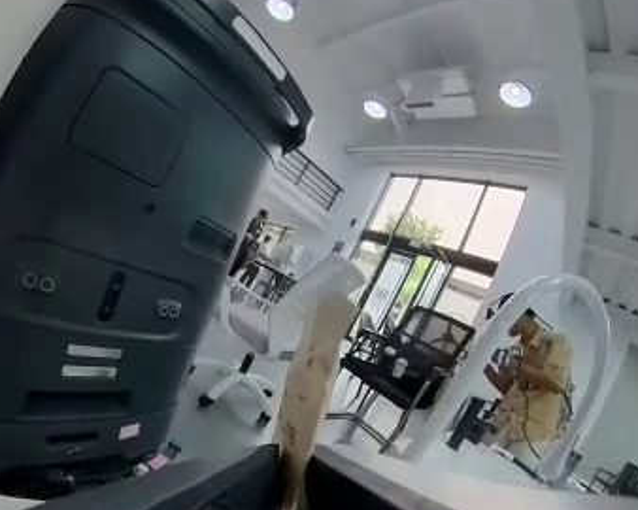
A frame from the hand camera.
**Can you tell me which is farther away, the point at (x=153, y=259) or the point at (x=157, y=431)?**
point at (x=157, y=431)

**If you measured from the camera, how much farther would the point at (x=365, y=48) be than the point at (x=261, y=322) in centimeters? Round it. Number only.**
379

**Depth estimate for the point at (x=523, y=144), please. I need it in centimeters. Round it. Number only.**
438

**How far from the point at (x=523, y=144) is the point at (x=68, y=441) in centimeters? Round it. Number only.**
612

**how far is it the point at (x=157, y=431) to the point at (x=261, y=322)
I need it in centimeters. Round it. Number only.**
65

